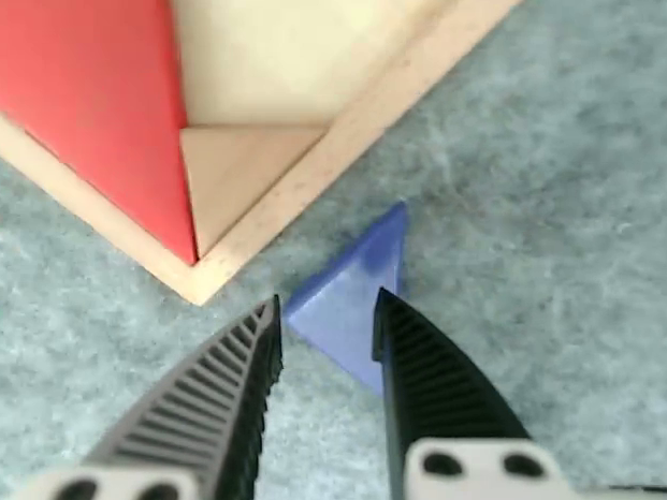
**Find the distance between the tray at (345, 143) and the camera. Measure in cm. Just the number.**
11.9

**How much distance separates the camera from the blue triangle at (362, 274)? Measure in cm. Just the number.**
13.6

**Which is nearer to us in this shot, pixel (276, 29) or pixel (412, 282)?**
pixel (276, 29)

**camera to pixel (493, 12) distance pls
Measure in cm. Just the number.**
10.8

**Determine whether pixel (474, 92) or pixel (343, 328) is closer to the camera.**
pixel (474, 92)

